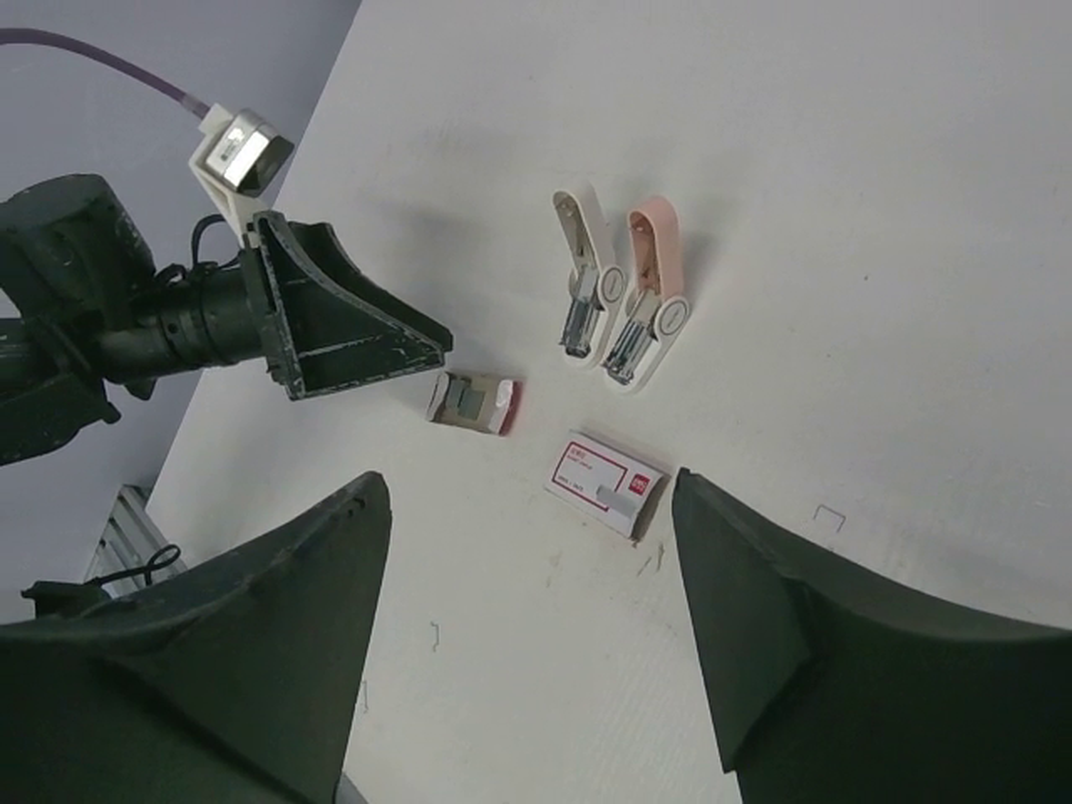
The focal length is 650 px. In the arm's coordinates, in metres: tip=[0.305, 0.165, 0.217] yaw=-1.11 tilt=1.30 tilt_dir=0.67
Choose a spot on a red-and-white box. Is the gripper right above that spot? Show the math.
Red-and-white box: pixel (597, 478)
Spot straight below the gripper: (799, 564)
Offset right in the image ≈ -0.100 m
Offset up in the image ≈ 0.053 m
Image right, in the arm's axes = (cos(yaw), sin(yaw)) = (cos(-1.11), sin(-1.11)) = (0.445, -0.896)
Image up, in the arm's axes = (-sin(yaw), cos(yaw)) = (0.896, 0.445)
Move = offset right * image right + offset up * image up = -0.100 * (0.445, -0.896) + 0.053 * (0.896, 0.445) = (0.003, 0.113) m
Target = tip + move = (0.305, 0.165) + (0.003, 0.113) = (0.308, 0.278) m
Distance to move = sqrt(0.003^2 + 0.113^2) = 0.113 m
Lined up (within 0.02 m)? 0.113 >= 0.02, so no
